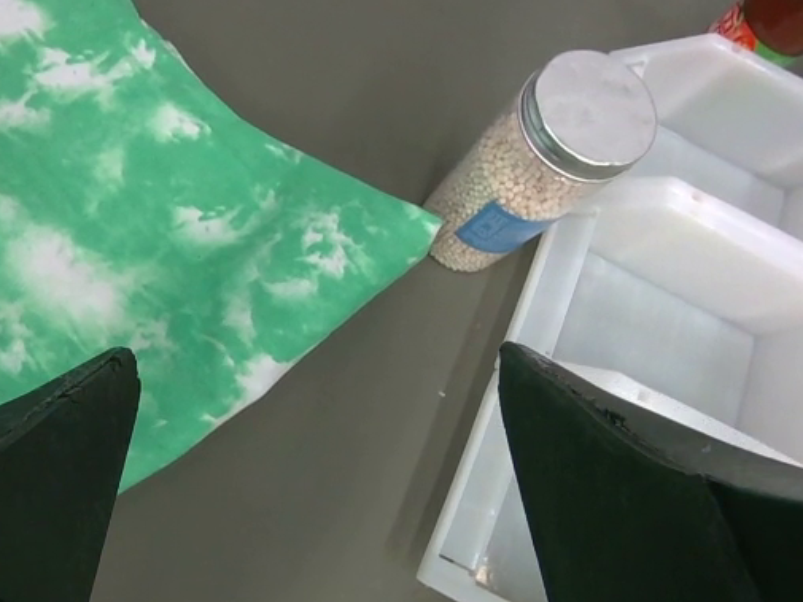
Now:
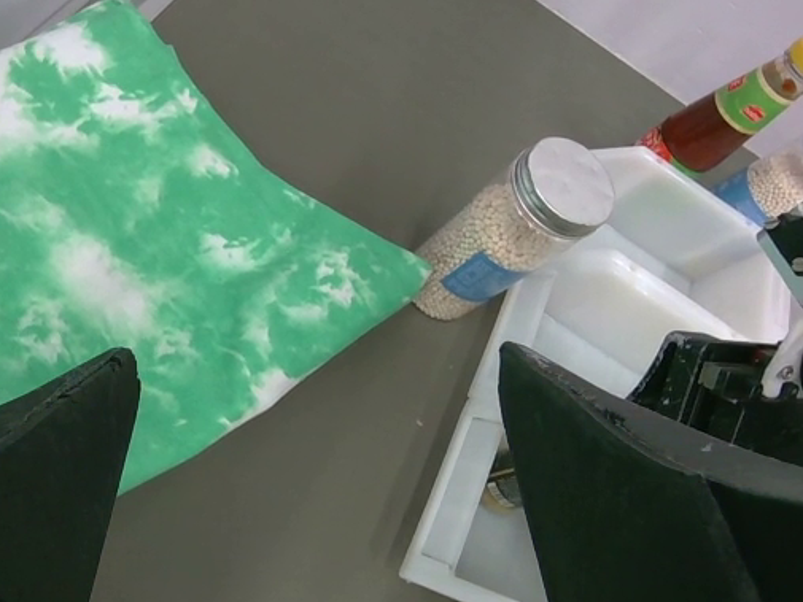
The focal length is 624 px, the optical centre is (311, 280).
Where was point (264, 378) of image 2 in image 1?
[251, 367]
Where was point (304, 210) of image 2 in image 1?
[289, 166]
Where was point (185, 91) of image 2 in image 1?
[140, 43]
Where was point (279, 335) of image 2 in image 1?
[263, 318]
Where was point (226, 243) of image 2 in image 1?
[202, 216]
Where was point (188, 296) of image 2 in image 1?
[163, 280]
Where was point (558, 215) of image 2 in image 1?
[576, 156]
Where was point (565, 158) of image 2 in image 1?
[587, 77]
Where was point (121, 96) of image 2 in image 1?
[68, 59]
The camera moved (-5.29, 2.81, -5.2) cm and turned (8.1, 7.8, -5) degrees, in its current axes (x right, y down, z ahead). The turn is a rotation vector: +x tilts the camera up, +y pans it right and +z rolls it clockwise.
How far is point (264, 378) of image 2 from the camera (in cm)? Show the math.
In image 1: (251, 367)
Lens distortion: small
With the camera's turn undone = (251, 367) rotated by (-8.1, -7.8, 5) degrees = (149, 453)
Shift in x = 149 − 264 = -115 px
Pixels from centre = 149 − 311 = -162 px
Depth = (focal length × move right − pixels from centre × move ahead) / shift = (624 × (-5.29) − (-162) × (-5.2)) / (-115) = (-3300.96 − 842.4) / (-115) = -4143.36 / (-115) = 36.0 cm
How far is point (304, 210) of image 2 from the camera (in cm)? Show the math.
In image 1: (289, 166)
Lens distortion: small
With the camera's turn undone = (289, 166) rotated by (-8.1, -7.8, 5) degrees = (210, 249)
Shift in x = 210 − 304 = -94 px
Pixels from centre = 210 − 311 = -101 px
Depth = (focal length × move right − pixels from centre × move ahead) / shift = (624 × (-5.29) − (-101) × (-5.2)) / (-94) = (-3300.96 − 525.2) / (-94) = -3826.16 / (-94) = 40.7 cm
